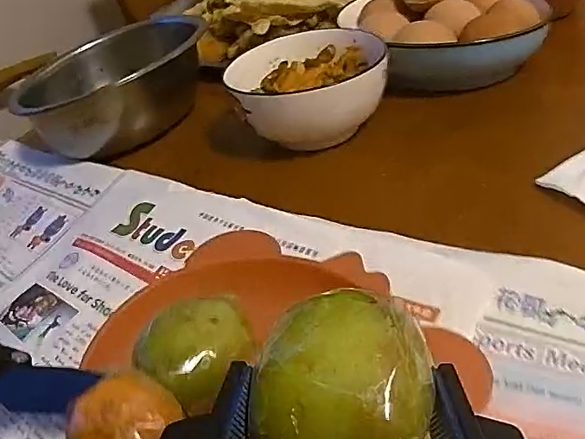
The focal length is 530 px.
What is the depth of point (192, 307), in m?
0.208
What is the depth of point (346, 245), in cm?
27.6
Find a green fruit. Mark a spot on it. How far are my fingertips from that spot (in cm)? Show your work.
Where the fingertips would meet: at (345, 393), depth ≈ 12.9 cm
Green fruit: at (345, 373), depth ≈ 9.9 cm
Ahead = object depth - fingertip depth = 9.9 - 12.9 = -3.0 cm
Right of the fingertips ≈ 0.0 cm
Down from the fingertips ≈ -1.3 cm
Distance = √(ahead² + right² + down²) = √((-3.0)² + 0.0² + (-1.3)²) = 3.3 cm
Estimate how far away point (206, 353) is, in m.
0.197
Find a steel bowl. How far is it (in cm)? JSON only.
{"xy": [114, 92], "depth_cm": 35.0}
